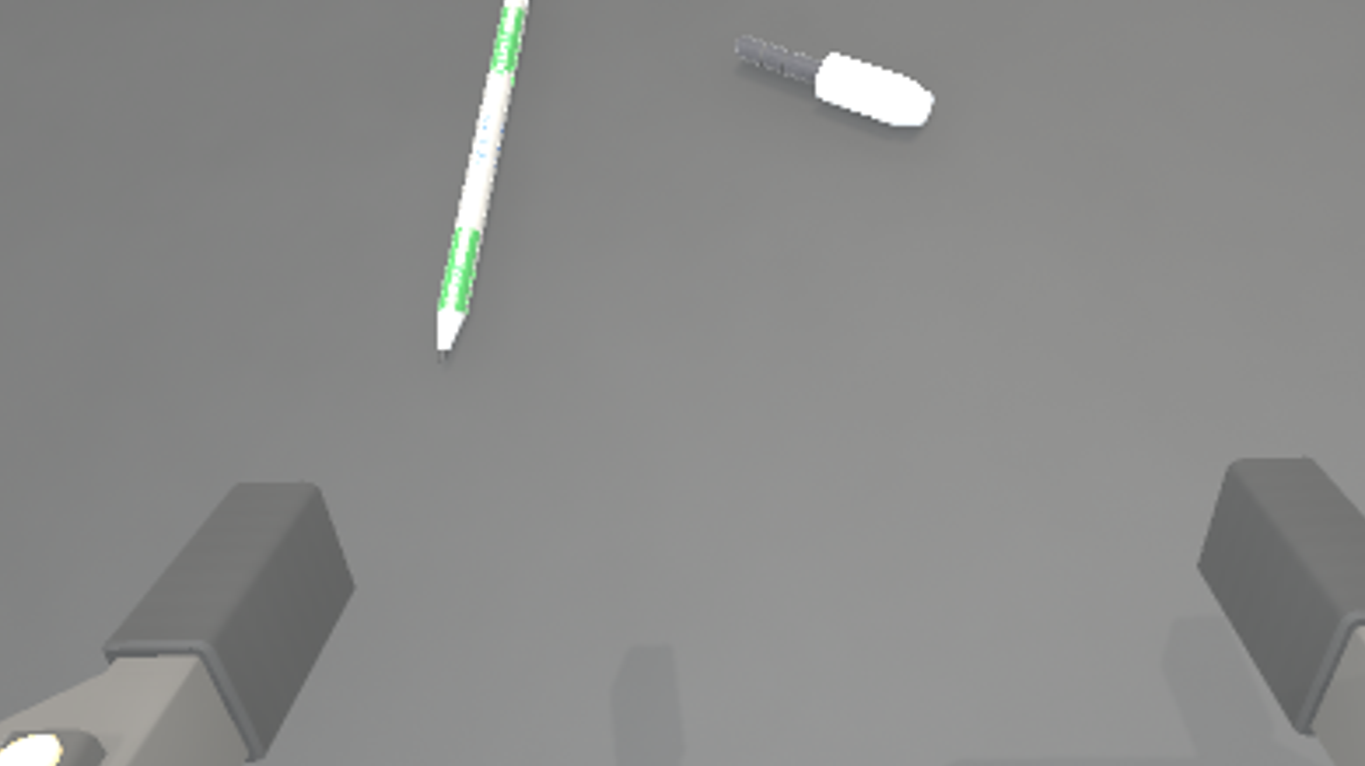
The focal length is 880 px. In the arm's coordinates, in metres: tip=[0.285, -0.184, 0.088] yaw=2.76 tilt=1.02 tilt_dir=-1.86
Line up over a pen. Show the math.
Pen: at (484, 162)
Where the gripper would land, going straight down: (844, 649)
Offset right in the picture ≈ -0.094 m
Offset up in the picture ≈ 0.136 m
Picture right, in the arm's axes = (cos(yaw), sin(yaw)) = (cos(2.76), sin(2.76)) = (-0.928, 0.372)
Picture up, in the arm's axes = (-sin(yaw), cos(yaw)) = (-0.372, -0.928)
Move = offset right * picture right + offset up * picture up = -0.094 * (-0.928, 0.372) + 0.136 * (-0.372, -0.928) = (0.037, -0.161) m
New position = tip + move = (0.285, -0.184) + (0.037, -0.161) = (0.322, -0.345) m
Length of the move = sqrt(0.037^2 + (-0.161)^2) = 0.165 m
Lined up to begin with (within 0.02 m)? 0.165 >= 0.02, so no
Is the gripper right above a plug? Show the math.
Plug: at (845, 82)
Where the gripper would land, going straight down: (844, 649)
Offset right in the picture ≈ 0.010 m
Offset up in the picture ≈ 0.144 m
Picture right, in the arm's axes = (cos(yaw), sin(yaw)) = (cos(2.76), sin(2.76)) = (-0.928, 0.372)
Picture up, in the arm's axes = (-sin(yaw), cos(yaw)) = (-0.372, -0.928)
Move = offset right * picture right + offset up * picture up = 0.010 * (-0.928, 0.372) + 0.144 * (-0.372, -0.928) = (-0.063, -0.130) m
New position = tip + move = (0.285, -0.184) + (-0.063, -0.130) = (0.222, -0.314) m
Length of the move = sqrt((-0.063)^2 + (-0.130)^2) = 0.144 m
Lined up (within 0.02 m)? 0.144 >= 0.02, so no
